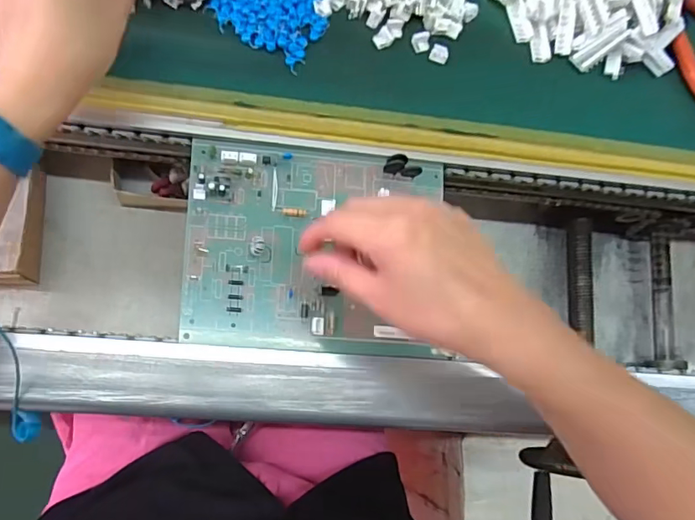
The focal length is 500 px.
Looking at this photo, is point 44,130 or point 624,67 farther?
point 624,67

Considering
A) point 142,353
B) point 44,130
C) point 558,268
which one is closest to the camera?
point 44,130

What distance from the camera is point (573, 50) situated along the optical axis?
440mm

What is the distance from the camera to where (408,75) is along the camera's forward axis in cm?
41.2

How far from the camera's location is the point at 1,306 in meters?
0.378

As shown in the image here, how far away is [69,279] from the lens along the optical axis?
396 millimetres

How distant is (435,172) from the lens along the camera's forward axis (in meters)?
0.409

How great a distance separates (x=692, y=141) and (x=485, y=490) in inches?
15.79

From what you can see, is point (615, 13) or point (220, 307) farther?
point (615, 13)

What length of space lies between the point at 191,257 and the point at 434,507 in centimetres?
50.6

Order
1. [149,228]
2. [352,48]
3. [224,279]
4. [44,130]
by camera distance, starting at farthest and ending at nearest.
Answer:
1. [149,228]
2. [352,48]
3. [224,279]
4. [44,130]

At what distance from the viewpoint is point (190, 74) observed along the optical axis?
362 mm

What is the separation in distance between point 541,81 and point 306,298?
259mm

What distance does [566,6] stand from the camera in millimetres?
433

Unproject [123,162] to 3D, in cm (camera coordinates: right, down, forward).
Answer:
(-19.1, -8.2, 41.2)

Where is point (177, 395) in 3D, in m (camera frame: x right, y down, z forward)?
(-0.111, 0.088, 0.305)

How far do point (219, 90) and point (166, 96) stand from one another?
0.037 metres

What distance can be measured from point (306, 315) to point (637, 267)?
381 mm

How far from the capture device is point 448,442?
0.638 meters

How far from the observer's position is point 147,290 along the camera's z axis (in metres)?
0.417

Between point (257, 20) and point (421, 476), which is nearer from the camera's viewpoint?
point (257, 20)

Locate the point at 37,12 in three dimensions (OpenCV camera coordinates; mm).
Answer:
(-154, -122, 242)

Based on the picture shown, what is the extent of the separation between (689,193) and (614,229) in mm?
93
